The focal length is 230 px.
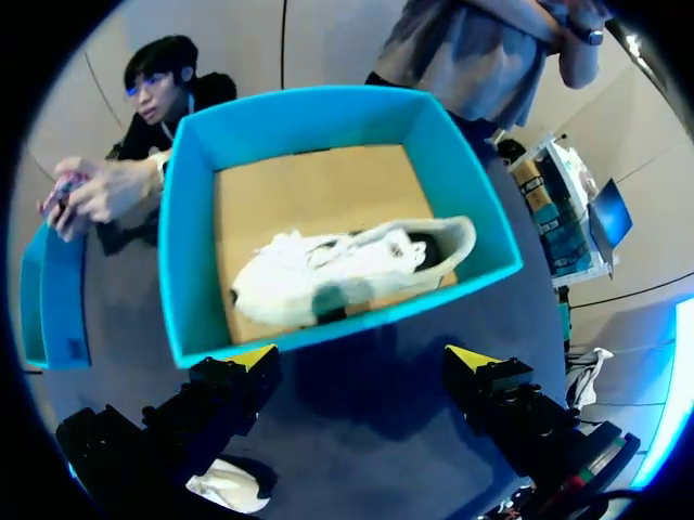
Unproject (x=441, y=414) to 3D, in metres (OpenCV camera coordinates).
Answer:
(0.130, 0.242, 0.300)

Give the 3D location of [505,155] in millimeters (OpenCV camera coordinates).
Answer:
(1298, -1005, 1590)

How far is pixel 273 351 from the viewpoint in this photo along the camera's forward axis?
10.0 cm

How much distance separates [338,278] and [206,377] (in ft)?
0.57

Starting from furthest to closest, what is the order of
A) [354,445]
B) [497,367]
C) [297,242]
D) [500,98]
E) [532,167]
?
1. [532,167]
2. [500,98]
3. [354,445]
4. [297,242]
5. [497,367]

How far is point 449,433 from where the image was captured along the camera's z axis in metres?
0.29

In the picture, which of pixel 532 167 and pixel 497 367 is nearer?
pixel 497 367

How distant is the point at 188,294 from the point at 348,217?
0.808ft

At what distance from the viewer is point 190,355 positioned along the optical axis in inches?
5.43

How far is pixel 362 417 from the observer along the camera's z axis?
278mm

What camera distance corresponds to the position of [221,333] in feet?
0.79

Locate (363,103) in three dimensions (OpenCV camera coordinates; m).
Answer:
(0.002, -0.242, 0.277)

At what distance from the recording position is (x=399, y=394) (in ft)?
0.97

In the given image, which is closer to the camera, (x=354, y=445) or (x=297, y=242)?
(x=297, y=242)

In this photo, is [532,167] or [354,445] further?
[532,167]

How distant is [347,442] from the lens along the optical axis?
0.26 m

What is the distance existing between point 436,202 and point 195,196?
0.36 metres

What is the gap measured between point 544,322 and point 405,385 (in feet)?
1.22

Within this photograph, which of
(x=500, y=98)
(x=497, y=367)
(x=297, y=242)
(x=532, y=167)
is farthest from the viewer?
(x=532, y=167)

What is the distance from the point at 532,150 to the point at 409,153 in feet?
3.85

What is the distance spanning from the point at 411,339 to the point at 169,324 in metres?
0.30

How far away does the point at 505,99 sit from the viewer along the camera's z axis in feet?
0.99

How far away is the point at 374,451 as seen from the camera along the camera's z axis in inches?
10.47
